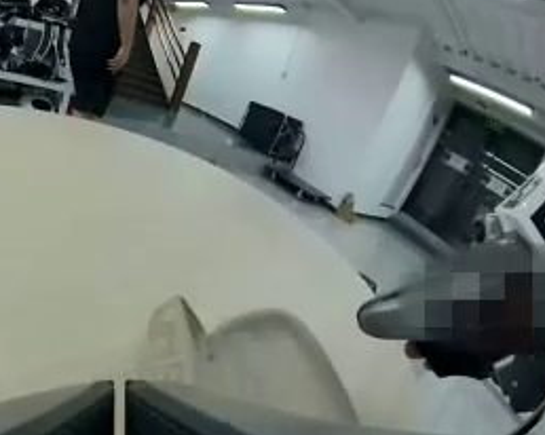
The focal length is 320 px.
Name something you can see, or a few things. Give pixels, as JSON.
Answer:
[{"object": "case", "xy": [252, 353]}]

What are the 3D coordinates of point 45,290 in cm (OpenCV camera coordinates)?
(-18.9, 6.6, 22.1)

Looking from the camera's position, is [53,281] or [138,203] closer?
[53,281]

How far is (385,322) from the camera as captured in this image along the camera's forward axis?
0.760 feet

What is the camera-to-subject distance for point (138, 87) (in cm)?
516.5

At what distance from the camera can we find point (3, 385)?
0.133 m

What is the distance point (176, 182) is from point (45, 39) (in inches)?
82.03

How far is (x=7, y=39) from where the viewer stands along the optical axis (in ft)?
5.340

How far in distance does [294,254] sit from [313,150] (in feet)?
16.088

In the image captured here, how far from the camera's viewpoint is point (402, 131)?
17.524 ft

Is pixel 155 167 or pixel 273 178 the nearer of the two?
pixel 155 167

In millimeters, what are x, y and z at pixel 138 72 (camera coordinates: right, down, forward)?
(-2196, -2673, 5122)

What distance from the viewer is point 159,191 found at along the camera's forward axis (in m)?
0.546

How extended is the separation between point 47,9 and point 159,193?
2.302 metres

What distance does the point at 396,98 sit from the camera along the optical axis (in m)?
4.701

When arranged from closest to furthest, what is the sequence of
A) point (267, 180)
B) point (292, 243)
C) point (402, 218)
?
point (292, 243) < point (267, 180) < point (402, 218)

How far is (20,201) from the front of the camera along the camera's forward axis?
0.303 metres

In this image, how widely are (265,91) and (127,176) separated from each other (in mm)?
5700
